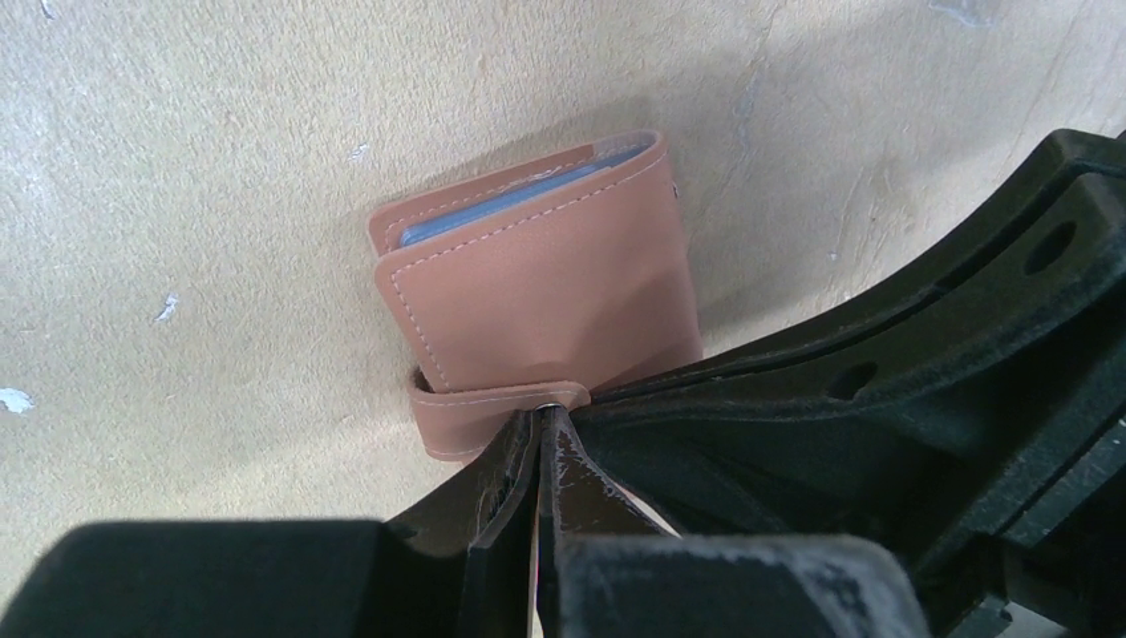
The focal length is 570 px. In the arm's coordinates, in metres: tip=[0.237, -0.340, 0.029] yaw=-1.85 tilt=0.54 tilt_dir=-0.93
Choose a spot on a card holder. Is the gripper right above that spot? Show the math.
Card holder: pixel (541, 298)
Spot straight below the gripper: (519, 381)
Gap right in the image: about 0.001 m
Gap up in the image: about 0.033 m
Image right, in the arm's axes = (cos(yaw), sin(yaw)) = (cos(-1.85), sin(-1.85)) = (-0.276, -0.961)
Image up, in the arm's axes = (-sin(yaw), cos(yaw)) = (0.961, -0.276)
Move = gap right * image right + gap up * image up = 0.001 * (-0.276, -0.961) + 0.033 * (0.961, -0.276) = (0.031, -0.010) m
Target = tip + move = (0.237, -0.340) + (0.031, -0.010) = (0.268, -0.350) m
Length of the move = sqrt(0.031^2 + (-0.010)^2) = 0.033 m
Lined up (within 0.02 m)? 0.033 >= 0.02, so no
